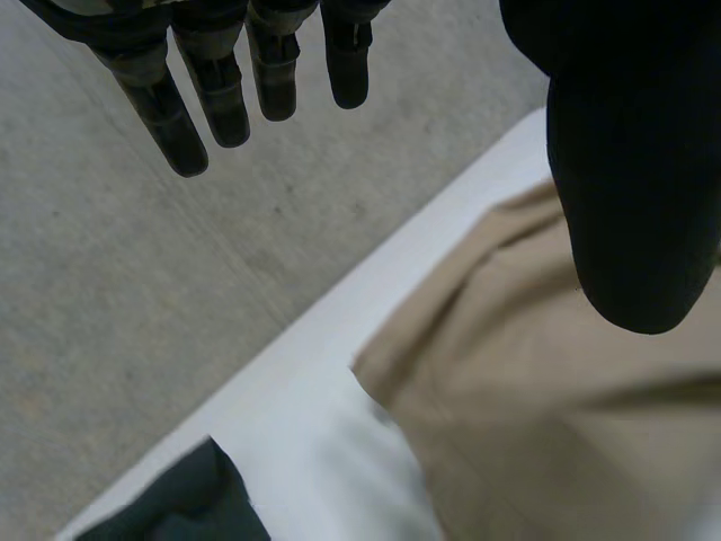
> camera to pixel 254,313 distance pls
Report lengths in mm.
about 668 mm
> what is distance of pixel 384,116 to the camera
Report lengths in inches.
about 29.6 in
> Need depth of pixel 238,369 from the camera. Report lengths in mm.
about 659 mm
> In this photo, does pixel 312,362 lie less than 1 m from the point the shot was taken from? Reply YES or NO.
YES
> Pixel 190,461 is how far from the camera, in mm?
about 366 mm
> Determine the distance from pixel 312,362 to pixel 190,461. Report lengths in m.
about 0.180 m
